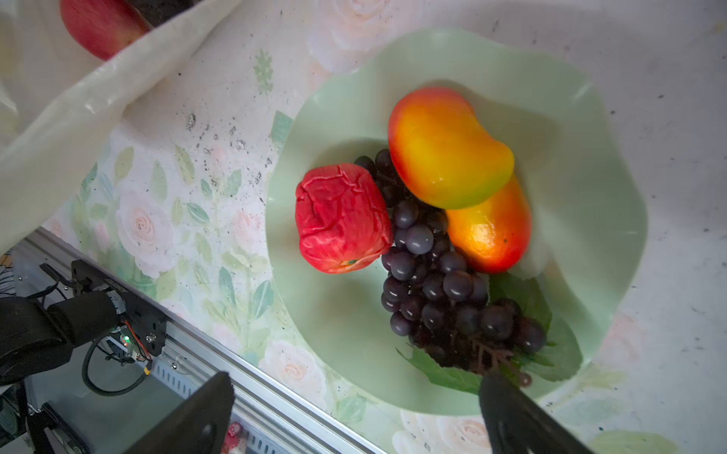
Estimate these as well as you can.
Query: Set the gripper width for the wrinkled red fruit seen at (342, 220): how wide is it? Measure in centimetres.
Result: 5.9 centimetres
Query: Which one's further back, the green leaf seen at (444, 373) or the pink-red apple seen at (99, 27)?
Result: The pink-red apple
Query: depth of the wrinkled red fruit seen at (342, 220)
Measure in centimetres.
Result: 15.1 centimetres
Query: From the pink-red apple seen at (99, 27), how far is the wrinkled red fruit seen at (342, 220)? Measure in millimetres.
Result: 292 millimetres
